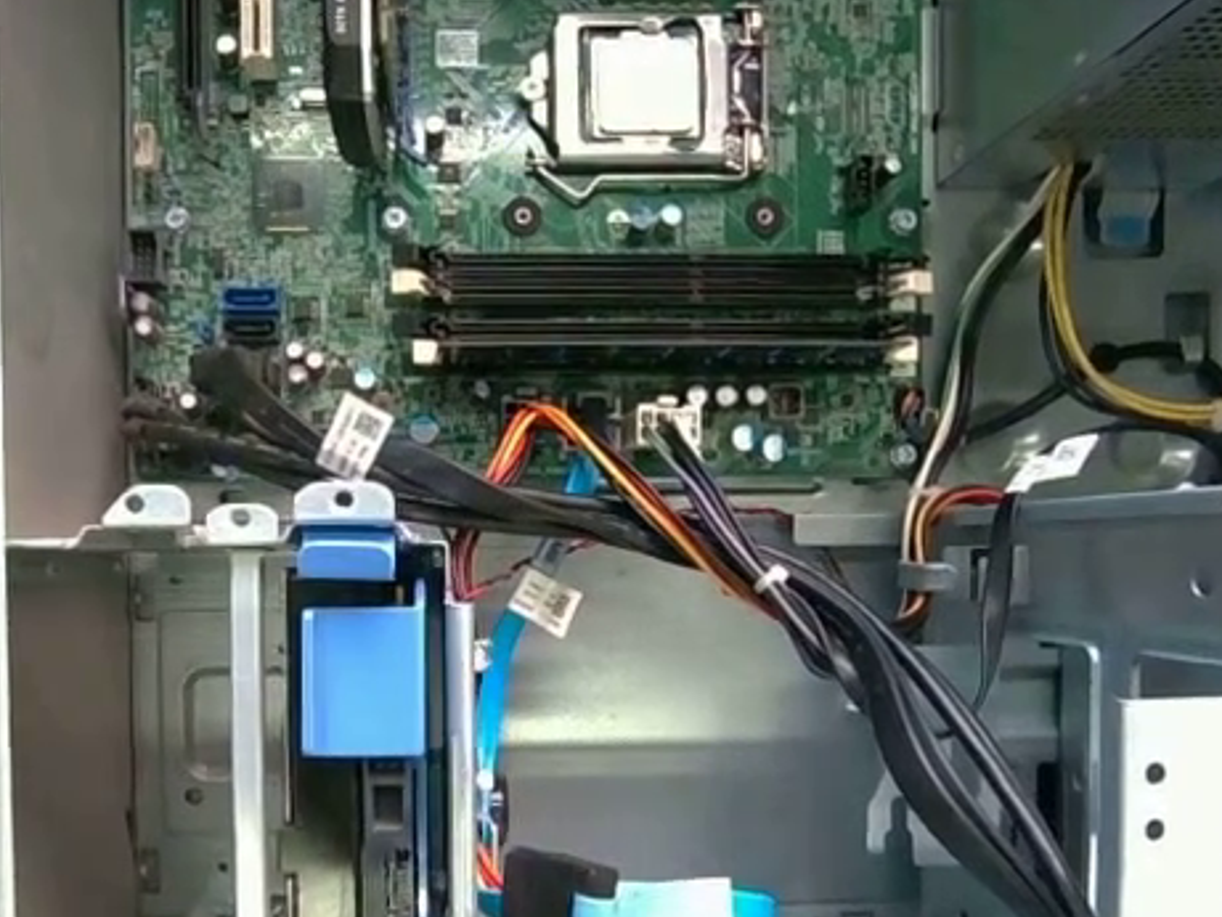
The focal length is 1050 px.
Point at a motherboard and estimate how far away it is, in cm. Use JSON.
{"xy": [457, 178], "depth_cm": 31.9}
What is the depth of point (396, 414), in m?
0.321
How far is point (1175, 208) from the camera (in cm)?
33.6
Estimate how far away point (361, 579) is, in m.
0.180
